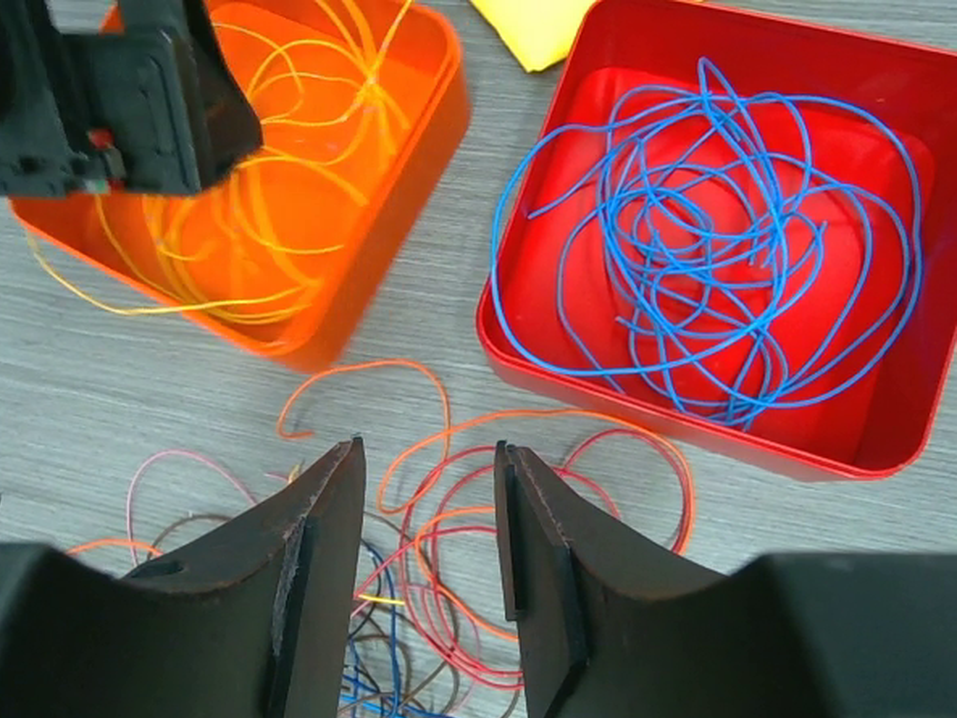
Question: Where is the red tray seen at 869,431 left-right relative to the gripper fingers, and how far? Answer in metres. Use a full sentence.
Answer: The lateral shift required before the jaws line up with the red tray seen at 869,431 is 0.198 m to the right.

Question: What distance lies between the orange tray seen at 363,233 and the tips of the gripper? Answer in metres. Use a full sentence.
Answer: Distance from the claw tips to the orange tray seen at 363,233 is estimated at 0.171 m.

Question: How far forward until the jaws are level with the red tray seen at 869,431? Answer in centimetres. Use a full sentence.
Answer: Only counting the approach direction, the red tray seen at 869,431 is forward of the fingertip plane by 8.7 cm.

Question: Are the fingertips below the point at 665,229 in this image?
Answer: Yes.

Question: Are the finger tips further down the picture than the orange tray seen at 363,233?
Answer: Yes.

